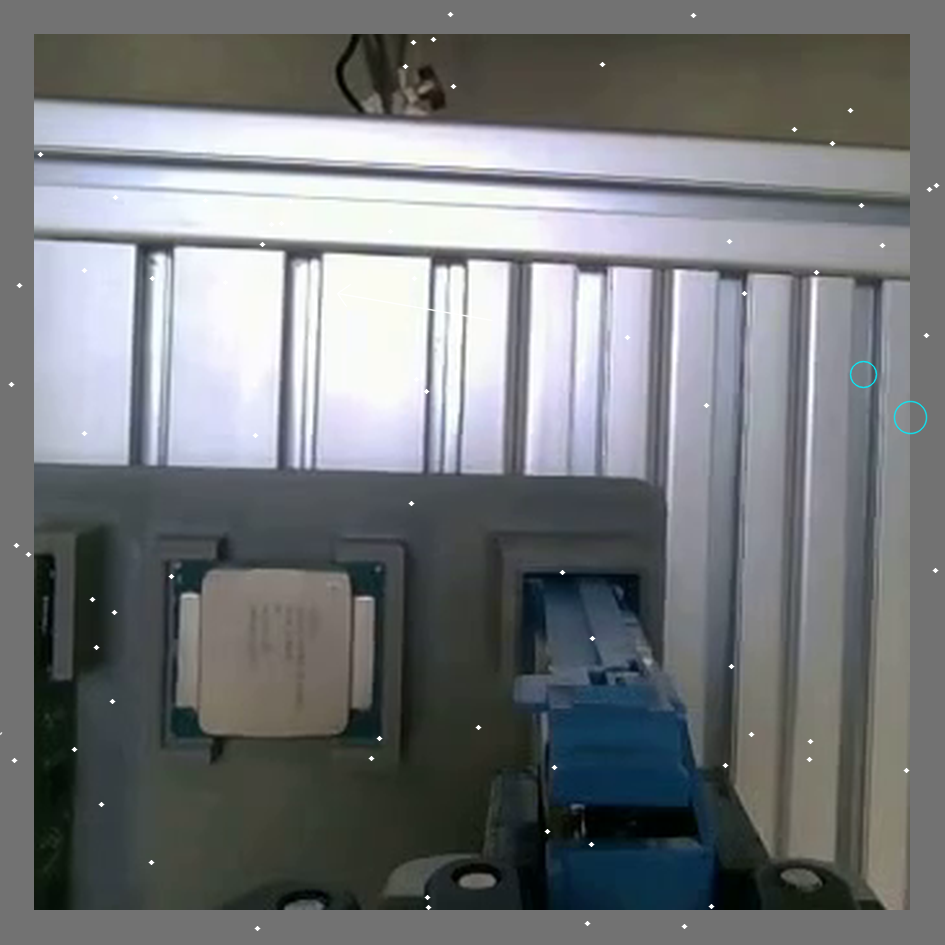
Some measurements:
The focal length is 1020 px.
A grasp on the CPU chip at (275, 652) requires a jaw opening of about 37 millimetres.
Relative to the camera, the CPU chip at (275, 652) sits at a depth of 251 millimetres.
